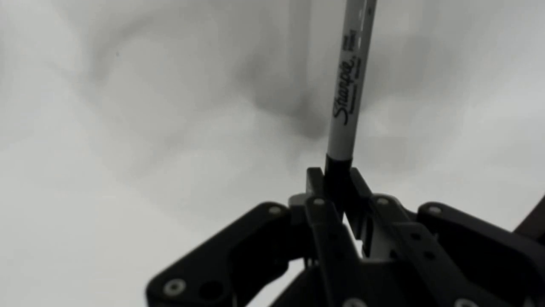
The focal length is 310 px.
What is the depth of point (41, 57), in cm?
19.5
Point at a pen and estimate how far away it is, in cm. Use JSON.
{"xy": [348, 85], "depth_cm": 13.6}
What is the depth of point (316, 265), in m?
0.089
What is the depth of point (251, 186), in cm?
24.2
